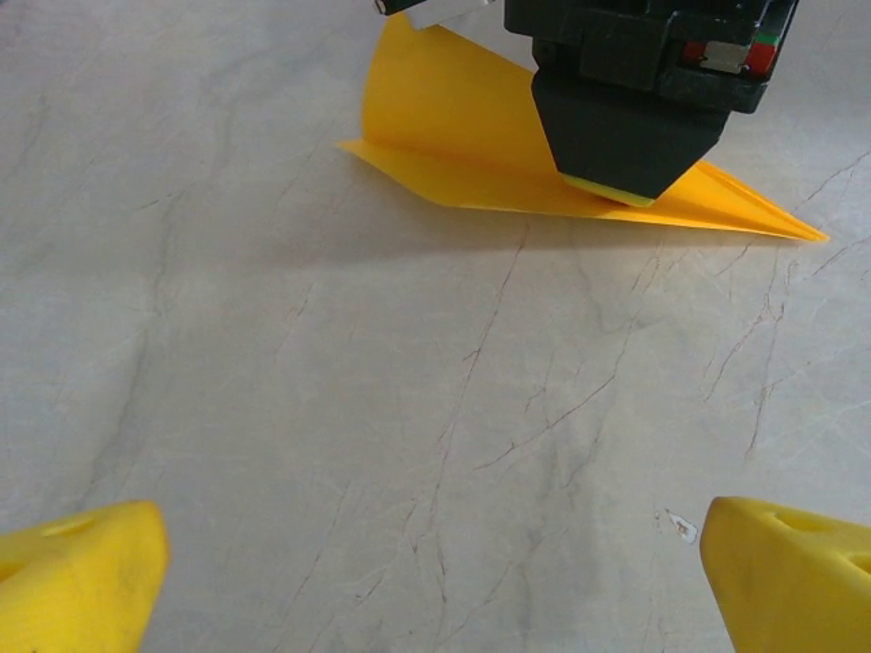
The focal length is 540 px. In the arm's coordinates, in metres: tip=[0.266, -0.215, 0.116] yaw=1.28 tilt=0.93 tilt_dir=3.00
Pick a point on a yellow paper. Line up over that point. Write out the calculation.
Yellow paper: pixel (452, 128)
Going straight down, the gripper lands at: (487, 561)
Offset right in the image ≈ -0.003 m
Offset up in the image ≈ 0.175 m
Image right, in the arm's axes = (cos(yaw), sin(yaw)) = (cos(1.28), sin(1.28)) = (0.287, 0.958)
Image up, in the arm's axes = (-sin(yaw), cos(yaw)) = (-0.958, 0.287)
Move = offset right × image right + offset up × image up = -0.003 × (0.287, 0.958) + 0.175 × (-0.958, 0.287) = (-0.169, 0.047) m
New position = tip + move = (0.266, -0.215) + (-0.169, 0.047) = (0.097, -0.168) m
Length of the move = √((-0.169)² + 0.047²) = 0.175 m
Lined up before moving (within 0.02 m)? 0.175 ≥ 0.02, so no
